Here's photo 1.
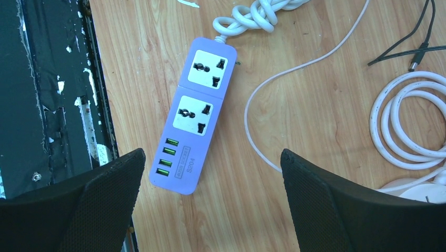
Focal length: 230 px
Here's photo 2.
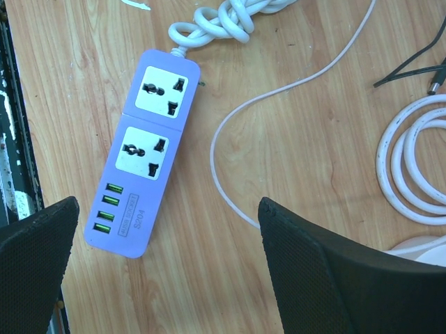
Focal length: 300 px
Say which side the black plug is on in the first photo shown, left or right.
Right.
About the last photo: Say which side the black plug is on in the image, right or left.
Right.
